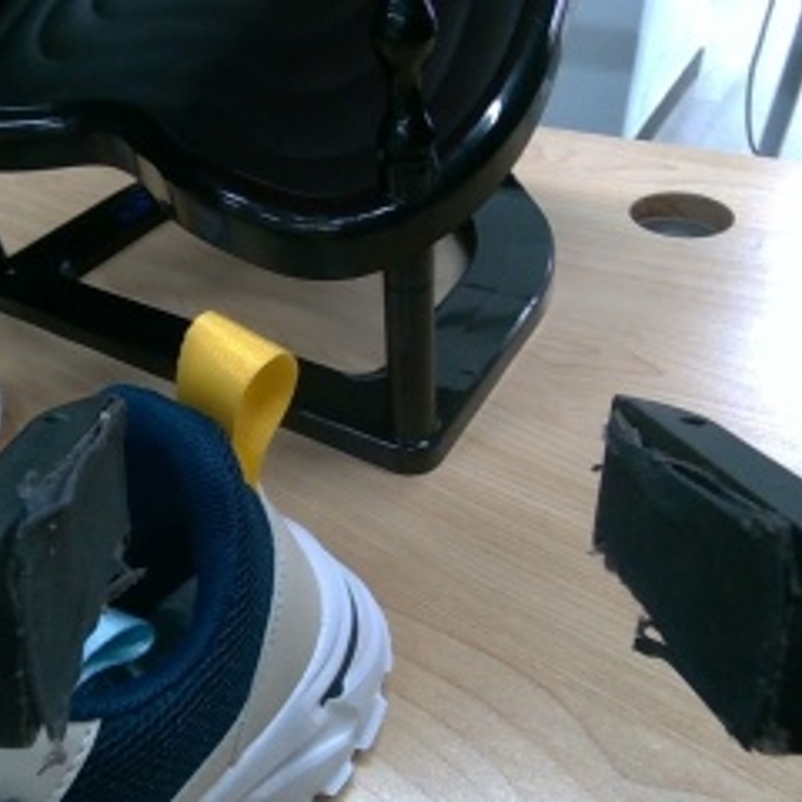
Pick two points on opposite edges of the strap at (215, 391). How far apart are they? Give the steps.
Real size ≈ 2.4 cm
Edges: (179, 376), (281, 418)
Size in pixels = √((281 − 179)² + (418 − 376)²) = 110 px
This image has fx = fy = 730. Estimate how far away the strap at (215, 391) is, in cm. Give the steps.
Distance = focal length × real size / size in pixels = 730 × 2.4 / 110 = 15.9 cm
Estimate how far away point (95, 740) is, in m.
0.120
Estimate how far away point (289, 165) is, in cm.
21.9
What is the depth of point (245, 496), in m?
0.146
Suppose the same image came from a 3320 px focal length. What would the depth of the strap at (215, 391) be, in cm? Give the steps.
Distance = focal length × real size / size in pixels = 3320 × 2.4 / 110 = 72.4 cm
